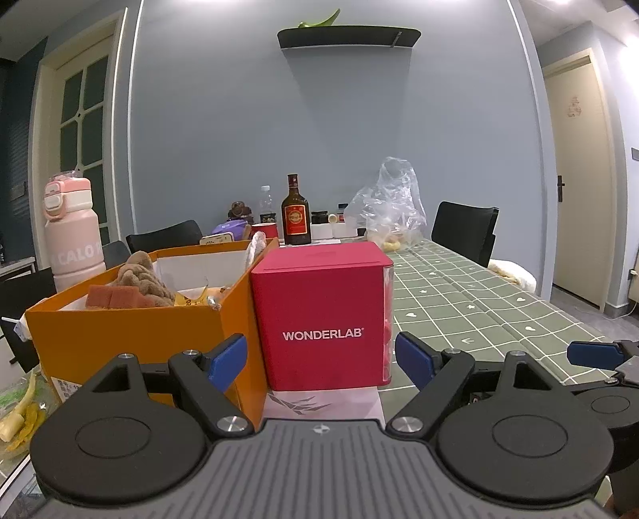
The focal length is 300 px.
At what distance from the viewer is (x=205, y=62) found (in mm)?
1020

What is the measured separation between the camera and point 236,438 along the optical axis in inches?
2.26

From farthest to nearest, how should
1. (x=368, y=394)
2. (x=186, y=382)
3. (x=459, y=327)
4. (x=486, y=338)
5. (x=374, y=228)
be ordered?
(x=374, y=228)
(x=459, y=327)
(x=486, y=338)
(x=368, y=394)
(x=186, y=382)

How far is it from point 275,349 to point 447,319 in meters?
0.25

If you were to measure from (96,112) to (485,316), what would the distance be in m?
1.89

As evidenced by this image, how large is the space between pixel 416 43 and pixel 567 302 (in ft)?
7.52

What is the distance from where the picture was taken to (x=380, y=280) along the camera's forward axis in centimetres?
23.8

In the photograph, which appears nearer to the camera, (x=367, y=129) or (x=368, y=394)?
(x=368, y=394)

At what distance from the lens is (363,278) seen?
0.24 m

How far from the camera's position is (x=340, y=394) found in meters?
0.25

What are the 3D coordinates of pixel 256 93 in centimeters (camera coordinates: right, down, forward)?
(-26.3, -71.3, 106.9)

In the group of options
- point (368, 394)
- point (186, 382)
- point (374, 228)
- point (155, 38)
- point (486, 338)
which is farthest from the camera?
point (155, 38)

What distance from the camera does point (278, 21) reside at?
3.215 ft

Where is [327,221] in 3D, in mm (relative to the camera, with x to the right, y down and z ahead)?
(24, -171, 1137)

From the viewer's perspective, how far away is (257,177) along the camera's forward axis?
1.15 m

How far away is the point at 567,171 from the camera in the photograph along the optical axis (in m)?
1.93

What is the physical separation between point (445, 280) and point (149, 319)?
1.689 feet

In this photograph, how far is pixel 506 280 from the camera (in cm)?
49.5

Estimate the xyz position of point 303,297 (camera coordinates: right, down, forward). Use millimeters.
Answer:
(-14, 24, 239)

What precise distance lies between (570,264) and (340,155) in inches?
96.25

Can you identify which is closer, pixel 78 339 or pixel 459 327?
pixel 78 339

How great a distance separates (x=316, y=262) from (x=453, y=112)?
1221 mm

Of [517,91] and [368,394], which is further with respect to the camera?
[517,91]
